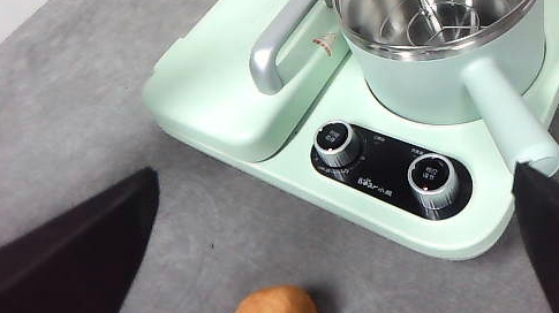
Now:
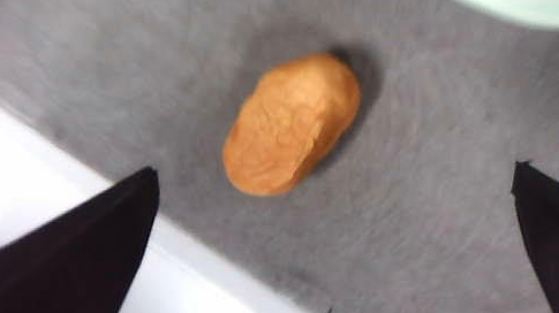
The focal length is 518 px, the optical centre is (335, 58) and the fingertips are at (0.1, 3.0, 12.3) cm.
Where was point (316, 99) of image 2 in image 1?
out of view
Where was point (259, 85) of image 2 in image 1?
[240, 306]
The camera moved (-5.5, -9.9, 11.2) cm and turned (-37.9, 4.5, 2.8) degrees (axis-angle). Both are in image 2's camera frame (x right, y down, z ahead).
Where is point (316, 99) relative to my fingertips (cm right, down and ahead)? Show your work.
In image 1: out of view, so can't triangulate
Depth by eye ≈ 27.4 cm
Right of the camera = (x − centre x) × depth / focal length = (316 − 335) × 27.4 / 518 = -1.0 cm
Down from the camera = (y − centre y) × depth / focal length = (99 − 58) × 27.4 / 518 = 2.2 cm
From the fingertips = (right, down, depth) − fingertips = (-1.0, 2.2, 27.4) − (0.1, 3.0, 12.3) = (-1.1, -0.8, 15.1) cm
Would the fingertips close on that exact spot? no
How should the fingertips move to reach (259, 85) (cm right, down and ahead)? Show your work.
In image 1: (240, 306)
Lens distortion: small
With the camera's turn undone = (240, 306) rotated by (37.9, -4.5, -2.8) degrees = (209, -49)
Parallax in y = -49 − 85 = -134 px
Pixels from centre = -49 − 58 = -107 px
Depth = (focal length × move down − pixels from centre × move ahead) / parallax = (518 × (-9.9) − (-107) × 11.2) / (-134) = (-5128.2 − (-1198.4)) / (-134) = -3929.8 / (-134) = 29.3 cm
Right of the camera = (x − centre x) × depth / focal length = (259 − 335) × 29.3 / 518 = -4.3 cm
Down from the camera = (y − centre y) × depth / focal length = (85 − 58) × 29.3 / 518 = 1.5 cm
From the fingertips = (right, down, depth) − fingertips = (-4.3, 1.5, 29.3) − (0.1, 3.0, 12.3) = (-4.4, -1.5, 17.0) cm
Would the fingertips close on that exact spot? no
